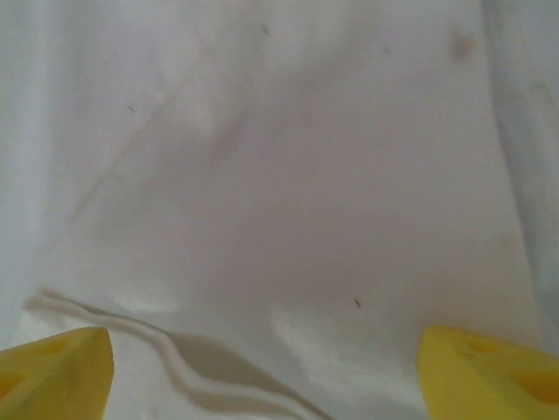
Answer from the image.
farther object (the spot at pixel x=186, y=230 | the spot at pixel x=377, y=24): spot at pixel x=186, y=230
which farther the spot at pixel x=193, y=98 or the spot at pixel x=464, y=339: spot at pixel x=193, y=98
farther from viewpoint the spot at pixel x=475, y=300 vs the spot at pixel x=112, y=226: spot at pixel x=112, y=226
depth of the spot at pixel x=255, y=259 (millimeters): 122
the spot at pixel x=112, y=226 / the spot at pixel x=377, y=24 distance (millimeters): 101
